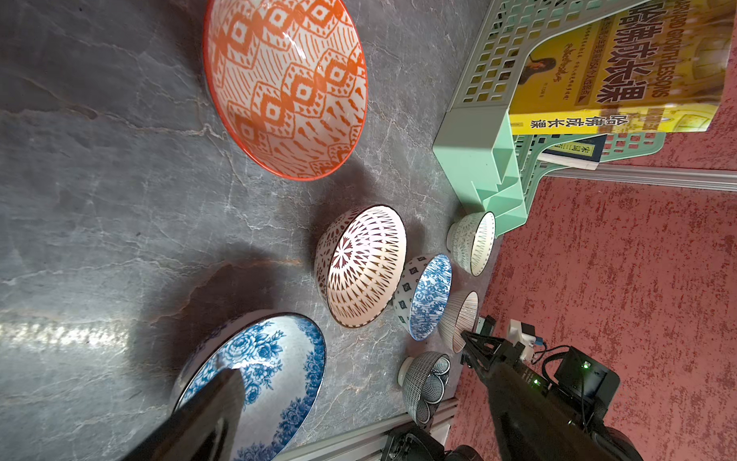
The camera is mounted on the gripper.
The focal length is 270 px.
How far is point (348,107) beyond point (166,46) as seen from the camera? (in m) Tell me briefly. Answer: Close to 0.059 m.
Please identify which of point (327,324) and point (424,440) is nearest the camera. Answer in a sentence. Answer: I'd say point (327,324).
depth of point (220,130)
(in m) Tell me briefly. Answer: Looks like 0.189 m.
how far is it point (166,46) to point (348,107)
(in m) Answer in a sentence. Answer: They're about 0.120 m apart.
